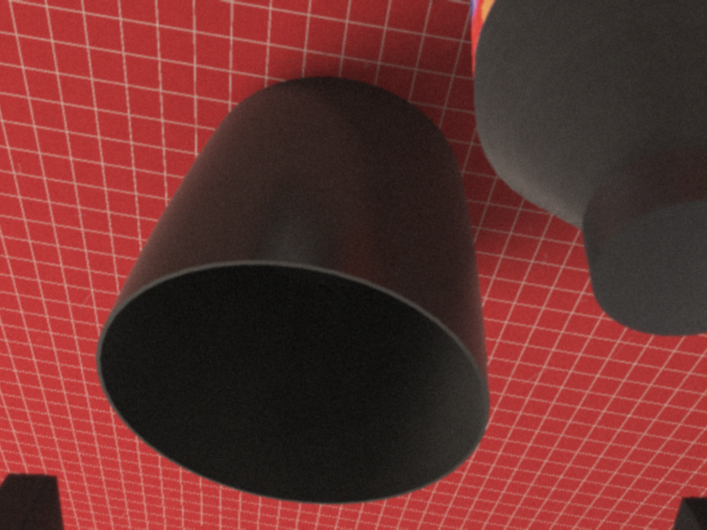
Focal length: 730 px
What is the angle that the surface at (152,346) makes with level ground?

approximately 87 degrees

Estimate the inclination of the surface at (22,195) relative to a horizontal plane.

approximately 0 degrees

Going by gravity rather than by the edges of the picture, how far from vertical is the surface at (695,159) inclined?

approximately 0 degrees

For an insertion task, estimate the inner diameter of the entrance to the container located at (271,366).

approximately 13.0 centimeters

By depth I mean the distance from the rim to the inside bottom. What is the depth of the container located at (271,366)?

approximately 11.5 centimeters

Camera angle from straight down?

approximately 44 degrees

